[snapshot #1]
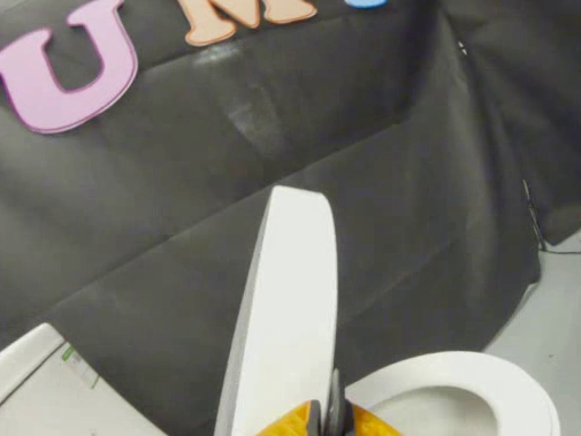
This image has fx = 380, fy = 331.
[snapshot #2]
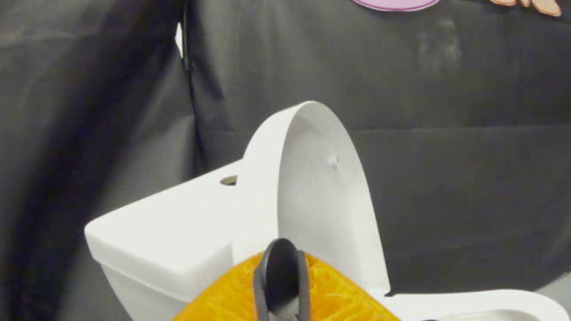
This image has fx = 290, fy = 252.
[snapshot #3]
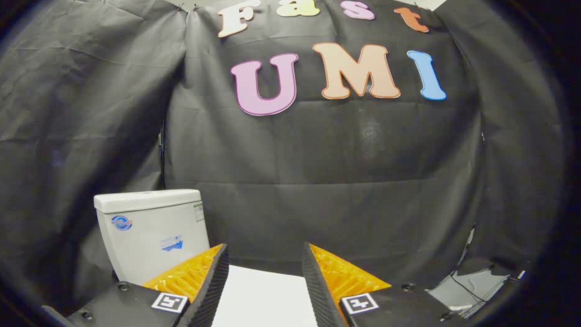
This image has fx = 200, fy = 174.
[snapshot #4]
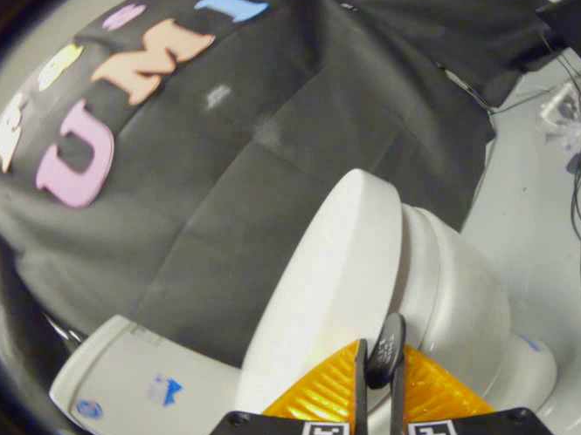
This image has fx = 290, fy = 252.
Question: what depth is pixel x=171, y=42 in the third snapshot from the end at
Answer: 49.7 centimeters.

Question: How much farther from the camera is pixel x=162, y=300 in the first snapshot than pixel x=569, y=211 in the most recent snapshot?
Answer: 28.8 centimeters.

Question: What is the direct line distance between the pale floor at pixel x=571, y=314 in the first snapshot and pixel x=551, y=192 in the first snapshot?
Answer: 51.9 centimeters.

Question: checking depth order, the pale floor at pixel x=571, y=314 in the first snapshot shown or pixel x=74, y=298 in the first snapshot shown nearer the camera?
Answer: Pixel x=74, y=298 in the first snapshot shown.

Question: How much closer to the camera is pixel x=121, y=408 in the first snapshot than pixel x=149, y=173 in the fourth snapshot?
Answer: 26.7 centimeters.

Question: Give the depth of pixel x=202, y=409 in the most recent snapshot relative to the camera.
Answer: 33.7 centimeters.

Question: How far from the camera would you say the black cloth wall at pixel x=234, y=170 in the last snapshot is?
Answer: 74.5 centimeters.

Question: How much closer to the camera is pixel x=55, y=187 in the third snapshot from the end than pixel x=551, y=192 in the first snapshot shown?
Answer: 75.1 centimeters.

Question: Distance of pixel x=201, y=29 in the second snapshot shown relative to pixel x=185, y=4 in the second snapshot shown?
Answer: 7.8 centimeters.

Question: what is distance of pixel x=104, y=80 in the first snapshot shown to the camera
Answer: 62.3 centimeters.

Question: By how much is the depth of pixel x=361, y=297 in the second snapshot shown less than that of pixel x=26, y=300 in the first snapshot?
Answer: 44.8 centimeters.

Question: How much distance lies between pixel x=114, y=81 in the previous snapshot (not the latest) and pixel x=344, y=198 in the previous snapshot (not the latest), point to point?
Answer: 105.5 centimeters.

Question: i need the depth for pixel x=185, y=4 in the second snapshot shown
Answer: 51.1 centimeters.

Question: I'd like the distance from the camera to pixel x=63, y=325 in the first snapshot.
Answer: 57.1 centimeters.

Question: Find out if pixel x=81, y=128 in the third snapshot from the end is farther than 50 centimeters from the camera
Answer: No.

